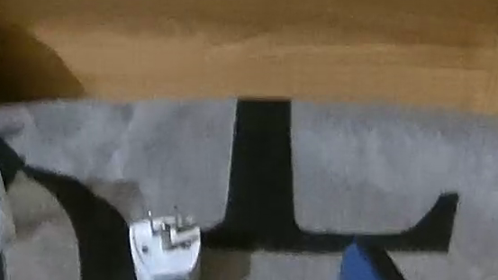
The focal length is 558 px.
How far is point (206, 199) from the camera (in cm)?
34.3
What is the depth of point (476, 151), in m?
0.325
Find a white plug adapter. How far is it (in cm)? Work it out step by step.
Position in the image: (166, 258)
Edges: (133, 263), (201, 249)
Size in the image = √((201 − 133)² + (263 − 249)²) = 69 px
Physical size ≈ 3.5 cm
Distance = focal length × physical size ÷ size in the image = 558 × 3.5 ÷ 69 = 28.3 cm
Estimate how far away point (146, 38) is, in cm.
45.2
